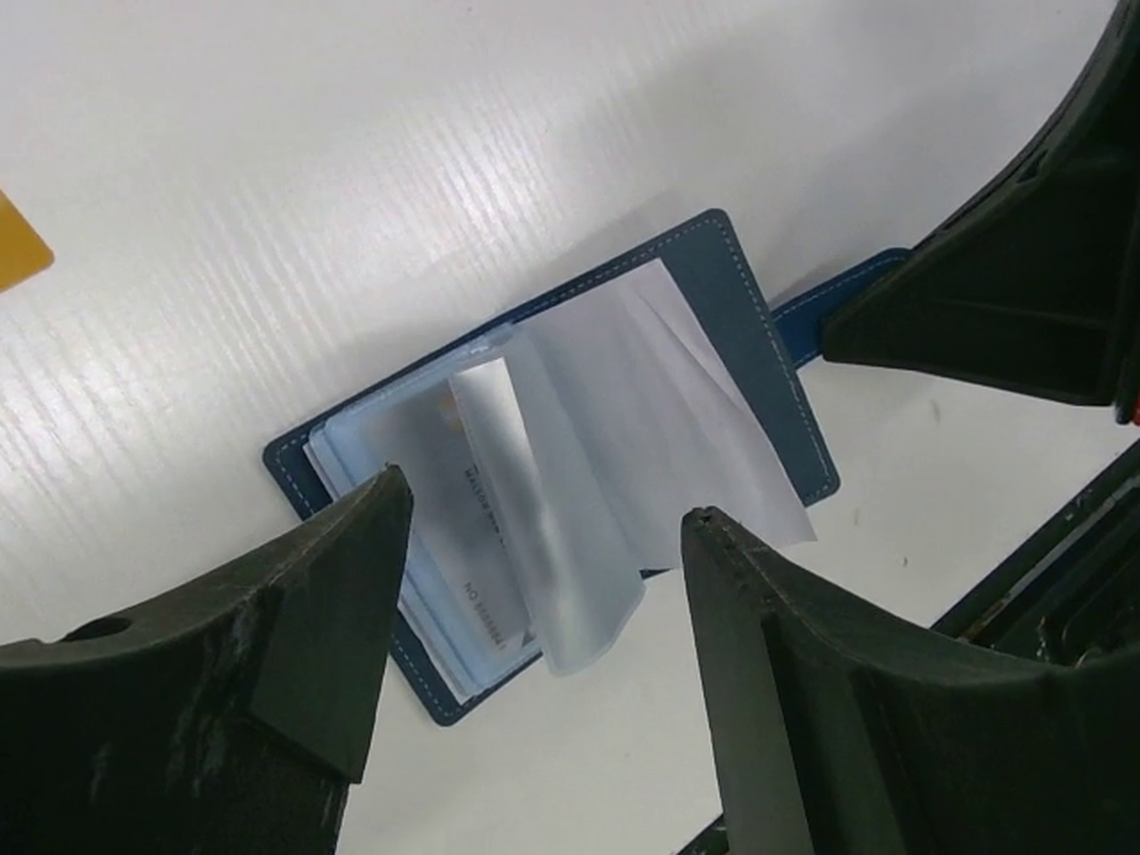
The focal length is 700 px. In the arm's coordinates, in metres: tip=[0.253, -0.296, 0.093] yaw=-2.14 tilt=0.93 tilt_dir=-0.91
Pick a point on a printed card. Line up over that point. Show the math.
Printed card: pixel (467, 553)
Going straight down, the gripper lands at: (464, 494)
Error right in the picture ≈ 0.002 m
Error up in the picture ≈ -0.019 m
Picture right, in the arm's axes = (cos(yaw), sin(yaw)) = (cos(-2.14), sin(-2.14)) = (-0.539, -0.842)
Picture up, in the arm's axes = (-sin(yaw), cos(yaw)) = (0.842, -0.539)
Move = error right * picture right + error up * picture up = 0.002 * (-0.539, -0.842) + (-0.019) * (0.842, -0.539) = (-0.017, 0.009) m
Goal = tip + move = (0.253, -0.296) + (-0.017, 0.009) = (0.236, -0.287) m
Distance to move = sqrt((-0.017)^2 + 0.009^2) = 0.019 m
Already lined up (within 0.02 m)? 0.019 < 0.02, so yes
